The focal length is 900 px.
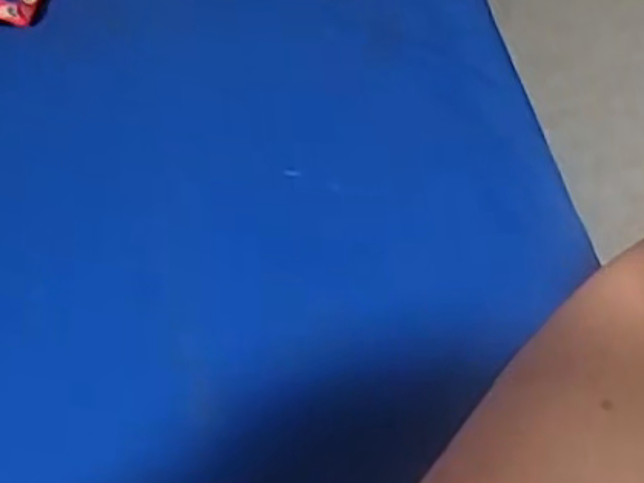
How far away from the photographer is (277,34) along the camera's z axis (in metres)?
0.62

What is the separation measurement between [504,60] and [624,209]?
3.456ft

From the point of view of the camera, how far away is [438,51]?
585mm

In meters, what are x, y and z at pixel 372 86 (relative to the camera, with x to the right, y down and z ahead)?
(0.032, -0.099, 0.574)

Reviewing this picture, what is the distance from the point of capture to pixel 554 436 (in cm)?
30.9

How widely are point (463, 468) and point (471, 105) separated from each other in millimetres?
293

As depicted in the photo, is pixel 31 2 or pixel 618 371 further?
pixel 31 2

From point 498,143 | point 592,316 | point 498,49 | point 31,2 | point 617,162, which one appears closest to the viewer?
point 592,316

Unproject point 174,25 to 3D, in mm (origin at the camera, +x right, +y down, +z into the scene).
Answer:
(-104, -152, 638)

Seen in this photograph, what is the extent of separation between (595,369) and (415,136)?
245mm

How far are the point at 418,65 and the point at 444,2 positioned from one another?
0.06m

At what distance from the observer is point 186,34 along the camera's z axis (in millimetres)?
631

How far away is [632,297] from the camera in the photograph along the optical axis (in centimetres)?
33.6

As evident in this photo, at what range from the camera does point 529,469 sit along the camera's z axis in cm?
30.1

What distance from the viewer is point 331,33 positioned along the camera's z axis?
608 millimetres

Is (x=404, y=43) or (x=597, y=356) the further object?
(x=404, y=43)

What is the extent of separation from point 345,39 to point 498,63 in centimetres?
10.6

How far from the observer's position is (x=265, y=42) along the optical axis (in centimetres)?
62.2

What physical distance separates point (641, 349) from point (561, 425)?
0.133 ft

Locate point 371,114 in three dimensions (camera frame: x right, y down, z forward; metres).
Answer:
(0.031, -0.079, 0.558)

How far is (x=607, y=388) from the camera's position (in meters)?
0.32

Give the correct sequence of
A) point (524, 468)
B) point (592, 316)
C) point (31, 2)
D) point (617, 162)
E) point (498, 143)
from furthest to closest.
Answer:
point (617, 162), point (31, 2), point (498, 143), point (592, 316), point (524, 468)
